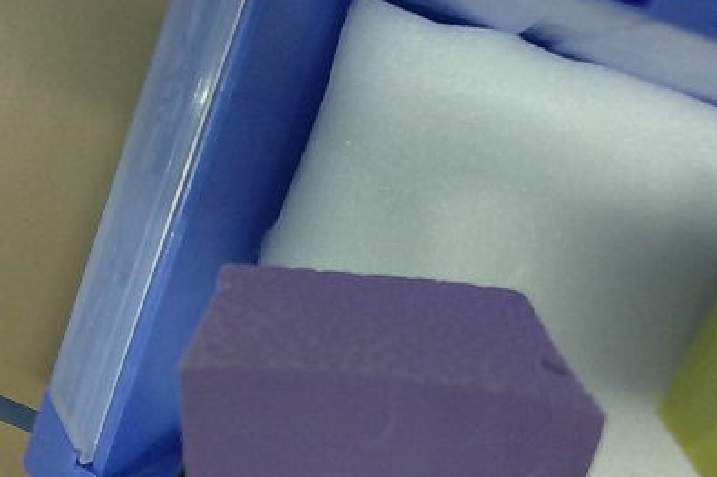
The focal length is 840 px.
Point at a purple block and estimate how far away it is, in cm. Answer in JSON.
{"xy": [389, 434], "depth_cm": 11.8}
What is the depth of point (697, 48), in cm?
16.2
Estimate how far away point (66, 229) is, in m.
0.315
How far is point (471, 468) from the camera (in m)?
0.119
